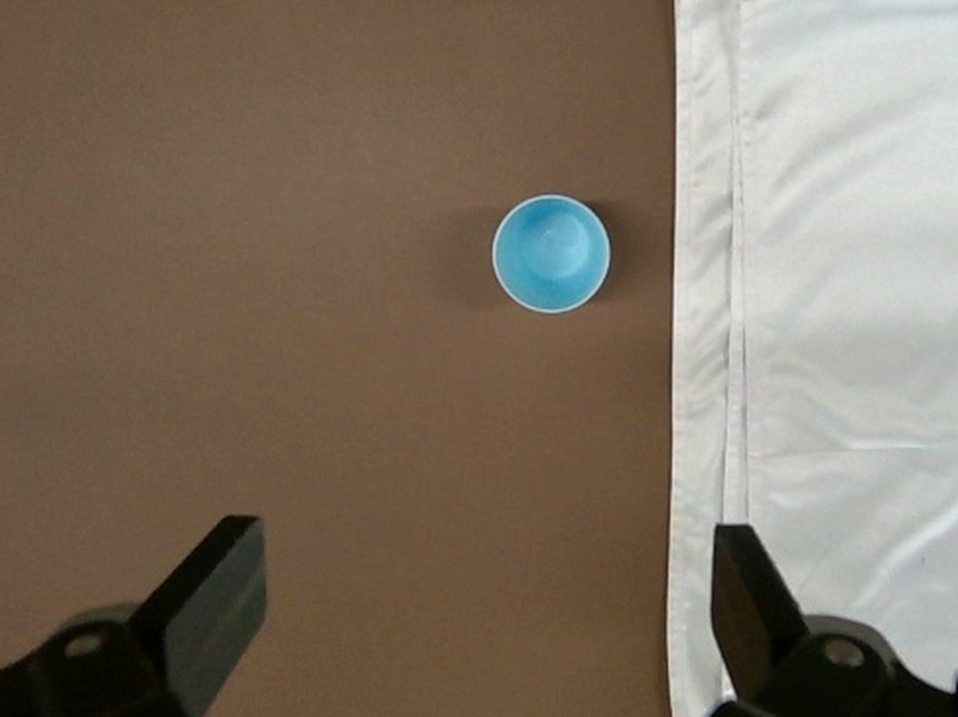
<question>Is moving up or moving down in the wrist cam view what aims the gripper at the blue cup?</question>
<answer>Up, in the camera frame.</answer>
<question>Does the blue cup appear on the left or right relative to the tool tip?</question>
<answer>Right.</answer>
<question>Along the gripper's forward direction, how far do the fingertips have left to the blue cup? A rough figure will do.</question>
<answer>Roughly 42 centimeters.</answer>
